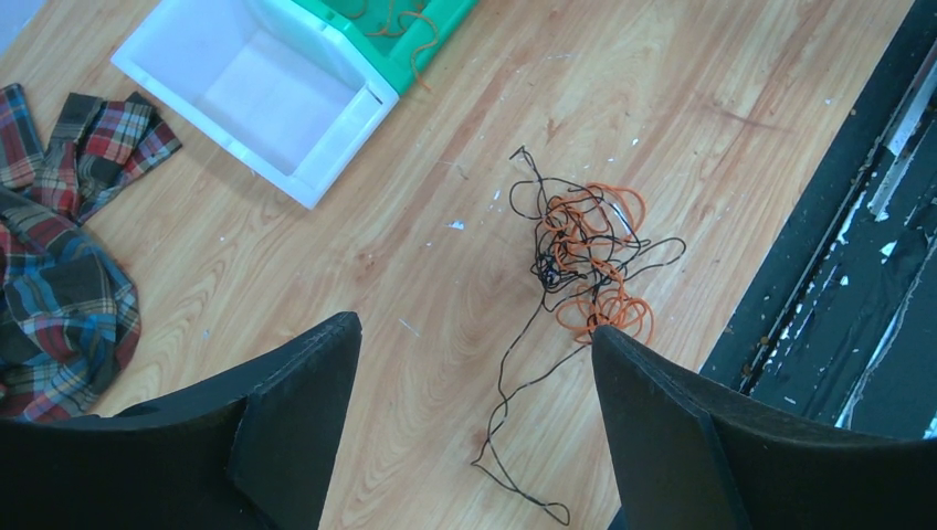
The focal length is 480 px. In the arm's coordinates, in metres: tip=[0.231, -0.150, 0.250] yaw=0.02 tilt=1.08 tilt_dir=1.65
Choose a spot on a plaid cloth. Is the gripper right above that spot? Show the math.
Plaid cloth: pixel (70, 315)
Spot straight below the gripper: (507, 353)
Offset right in the image ≈ -0.357 m
Offset up in the image ≈ 0.021 m
Image right, in the arm's axes = (cos(yaw), sin(yaw)) = (cos(0.02), sin(0.02)) = (1.000, 0.020)
Image up, in the arm's axes = (-sin(yaw), cos(yaw)) = (-0.020, 1.000)
Move = offset right × image right + offset up × image up = -0.357 × (1.000, 0.020) + 0.021 × (-0.020, 1.000) = (-0.357, 0.014) m
Goal = tip + move = (0.231, -0.150) + (-0.357, 0.014) = (-0.126, -0.136) m
Distance to move = √((-0.357)² + 0.014²) = 0.357 m
Lined up (within 0.02 m)? 0.357 ≥ 0.02, so no
